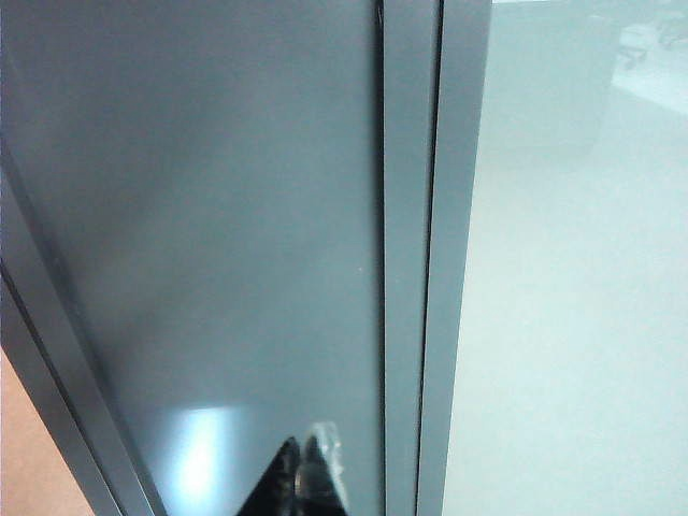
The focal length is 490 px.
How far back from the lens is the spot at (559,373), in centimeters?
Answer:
40.1 centimeters.
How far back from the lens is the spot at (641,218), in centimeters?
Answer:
33.1 centimeters.
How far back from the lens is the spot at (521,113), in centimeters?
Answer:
29.1 centimeters.
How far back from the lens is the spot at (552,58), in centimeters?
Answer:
27.5 centimeters.
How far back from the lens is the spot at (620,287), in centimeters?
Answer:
35.9 centimeters.
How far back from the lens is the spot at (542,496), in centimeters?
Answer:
47.1 centimeters.
